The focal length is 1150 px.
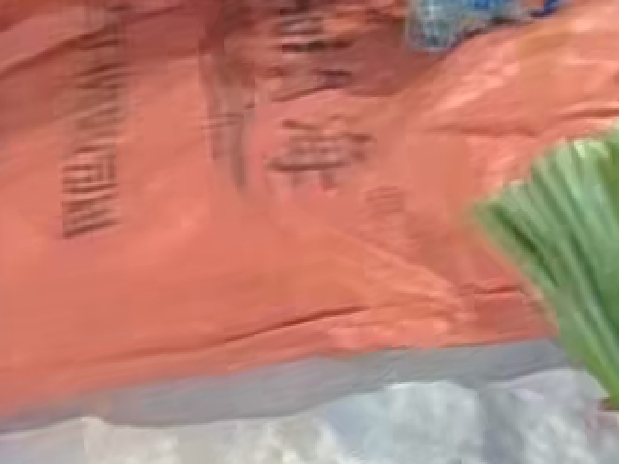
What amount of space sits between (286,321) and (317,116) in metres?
0.153

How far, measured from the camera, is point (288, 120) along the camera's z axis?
2.550ft

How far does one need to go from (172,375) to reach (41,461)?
9.1cm

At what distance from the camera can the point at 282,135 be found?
0.771 meters

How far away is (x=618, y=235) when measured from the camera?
375 mm

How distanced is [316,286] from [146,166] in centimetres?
15.6

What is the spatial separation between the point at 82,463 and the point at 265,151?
0.233 metres

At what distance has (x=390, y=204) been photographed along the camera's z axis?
0.729 m

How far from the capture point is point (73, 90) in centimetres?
84.8

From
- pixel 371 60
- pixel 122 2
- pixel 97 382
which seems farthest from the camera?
pixel 122 2

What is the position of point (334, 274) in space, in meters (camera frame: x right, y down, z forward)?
(0.015, 0.026, 0.708)

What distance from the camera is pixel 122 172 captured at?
777 mm

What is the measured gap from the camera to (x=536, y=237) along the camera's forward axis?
1.304 ft

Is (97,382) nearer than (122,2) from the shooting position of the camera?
Yes

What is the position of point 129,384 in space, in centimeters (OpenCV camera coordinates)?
(-10.8, 9.2, 69.1)

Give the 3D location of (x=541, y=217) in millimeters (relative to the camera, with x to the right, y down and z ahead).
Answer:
(80, -5, 394)

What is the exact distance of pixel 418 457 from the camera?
0.698m

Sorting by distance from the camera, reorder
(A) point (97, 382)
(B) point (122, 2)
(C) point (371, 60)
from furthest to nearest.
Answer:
(B) point (122, 2) > (C) point (371, 60) > (A) point (97, 382)

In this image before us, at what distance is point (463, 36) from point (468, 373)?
244 millimetres

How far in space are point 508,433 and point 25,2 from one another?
0.495 metres

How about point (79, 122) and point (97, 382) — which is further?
point (79, 122)

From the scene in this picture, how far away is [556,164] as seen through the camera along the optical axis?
0.385 m
